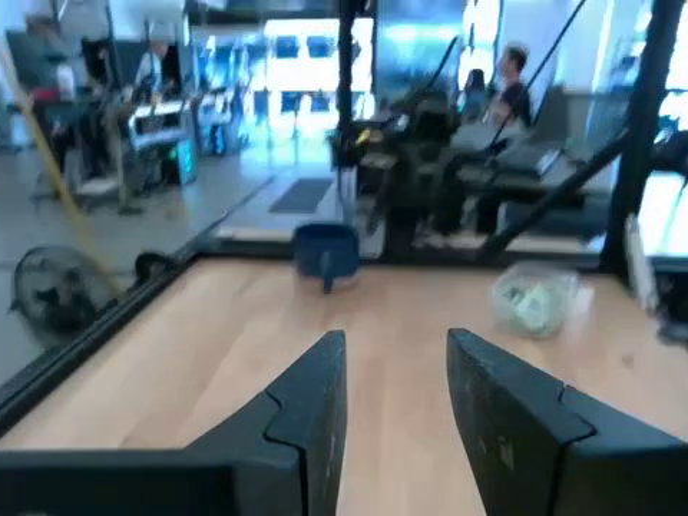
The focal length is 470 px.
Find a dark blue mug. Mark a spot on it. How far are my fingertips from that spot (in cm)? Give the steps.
Where the fingertips would meet: pixel (393, 343), depth: about 11.0 cm
Dark blue mug: pixel (326, 241), depth: about 67.2 cm
Ahead = object depth - fingertip depth = 67.2 - 11.0 = 56.2 cm
Right of the fingertips: about -4.5 cm
Down from the fingertips: about -4.9 cm
Total distance = sqrt(ahead^2 + right^2 + down^2) = sqrt(56.2^2 + (-4.5)^2 + (-4.9)^2) = 56.6 cm
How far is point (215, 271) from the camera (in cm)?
78.9
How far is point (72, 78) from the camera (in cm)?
404.6
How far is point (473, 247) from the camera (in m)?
0.887
